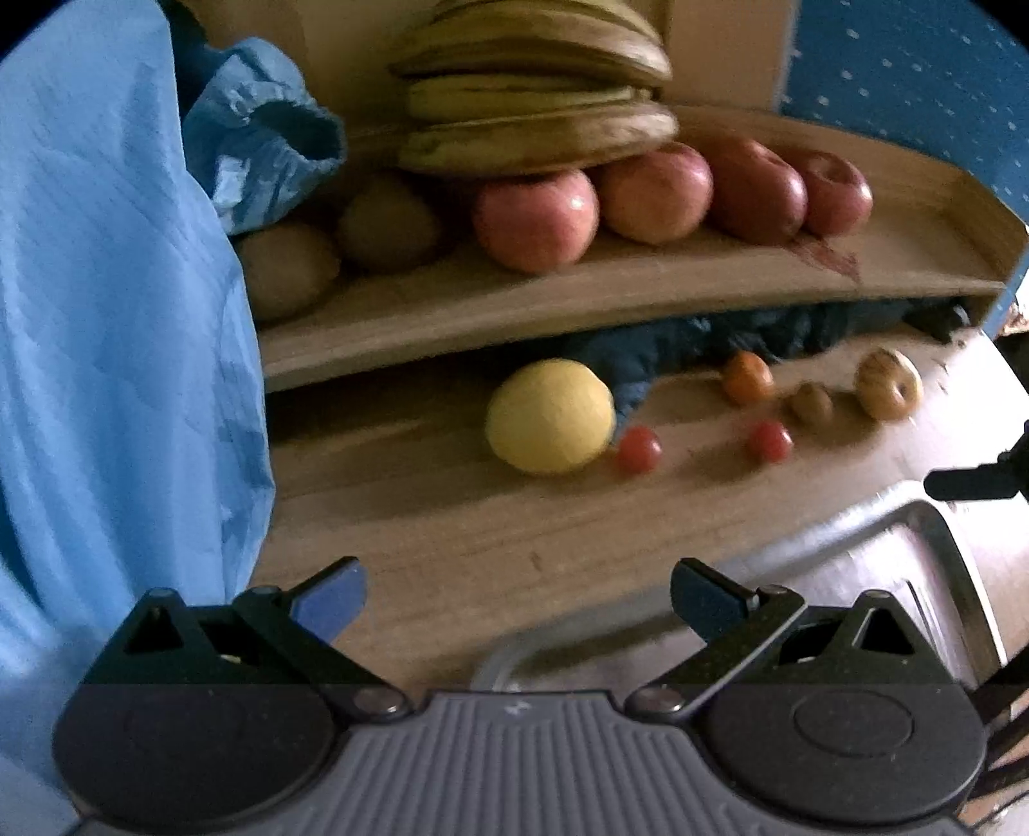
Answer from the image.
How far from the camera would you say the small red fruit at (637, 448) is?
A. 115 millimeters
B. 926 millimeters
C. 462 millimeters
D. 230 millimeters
D. 230 millimeters

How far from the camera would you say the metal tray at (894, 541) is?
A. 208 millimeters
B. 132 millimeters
A. 208 millimeters

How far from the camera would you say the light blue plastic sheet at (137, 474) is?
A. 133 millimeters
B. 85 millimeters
A. 133 millimeters

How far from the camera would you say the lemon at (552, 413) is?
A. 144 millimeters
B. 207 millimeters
B. 207 millimeters

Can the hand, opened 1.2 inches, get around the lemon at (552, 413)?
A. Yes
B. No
B. No

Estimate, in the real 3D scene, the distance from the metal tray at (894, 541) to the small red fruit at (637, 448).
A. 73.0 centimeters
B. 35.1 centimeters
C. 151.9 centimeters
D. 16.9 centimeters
D. 16.9 centimeters

